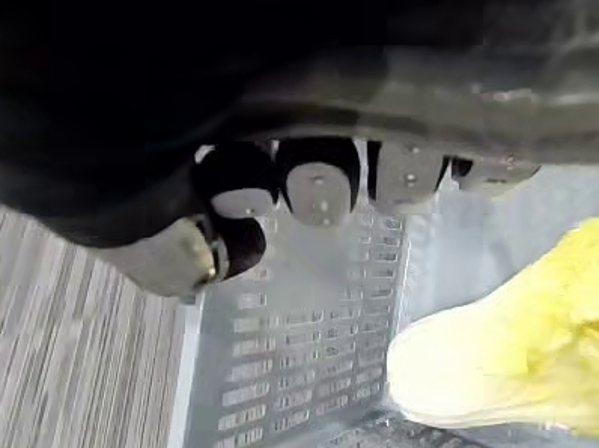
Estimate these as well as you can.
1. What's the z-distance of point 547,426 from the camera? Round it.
around 27 centimetres
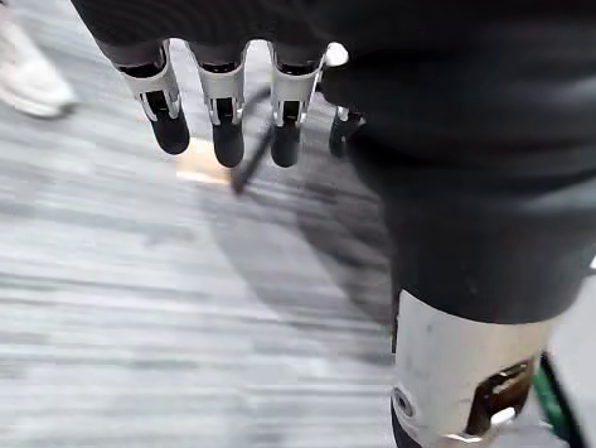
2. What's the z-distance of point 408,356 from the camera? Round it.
around 9 centimetres
